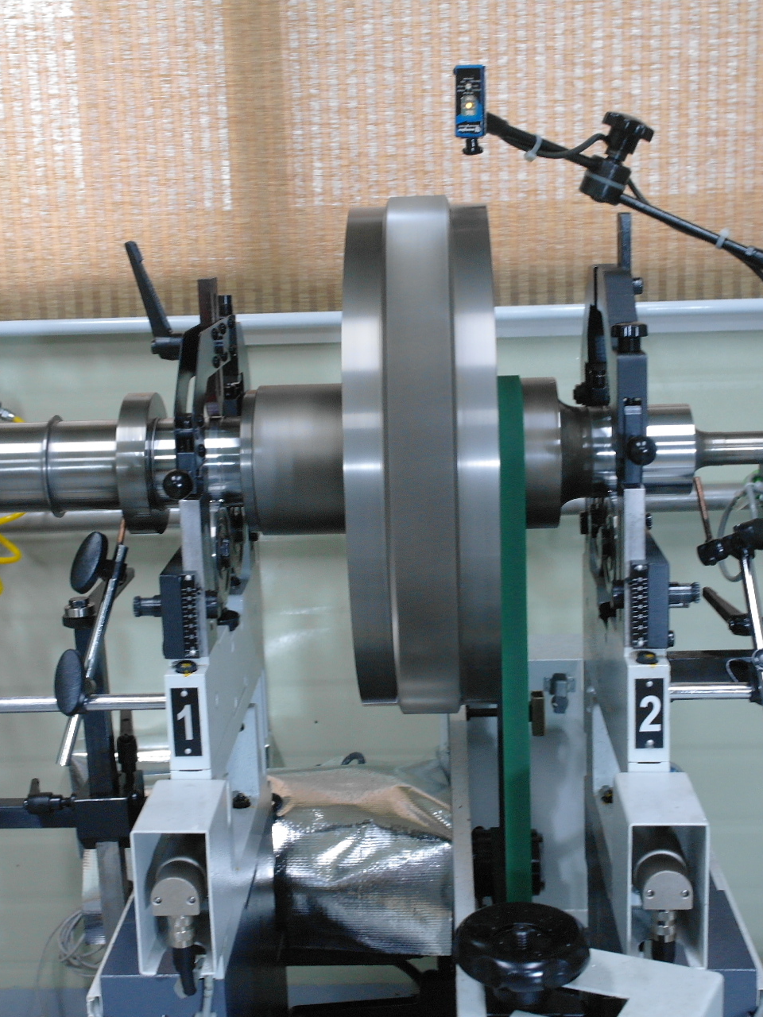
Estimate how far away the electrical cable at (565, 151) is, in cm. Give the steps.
Opposite edges: (531, 150), (604, 139)
True span ~ 5.4 cm
Apparent span = sqrt((604 - 531)**2 + (150 - 139)**2) = 74 px
Focal length ~ 1400 px
Distance from the camera = focal length * true span / apparent span = 1400 * 5.4 / 74 = 102.2 cm
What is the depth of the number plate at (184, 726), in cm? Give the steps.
Opposite edges: (184, 687), (188, 757)
True span ~ 4.6 cm
Apparent span = sqrt((188 - 184)**2 + (757 - 687)**2) = 70 px
Distance from the camera = focal length * true span / apparent span = 1400 * 4.6 / 70 = 92.0 cm
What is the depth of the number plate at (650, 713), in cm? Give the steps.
Opposite edges: (650, 678), (650, 749)
True span ~ 4.5 cm
Apparent span = 749 - 678 = 71 px
Distance from the camera = focal length * true span / apparent span = 1400 * 4.5 / 71 = 88.7 cm
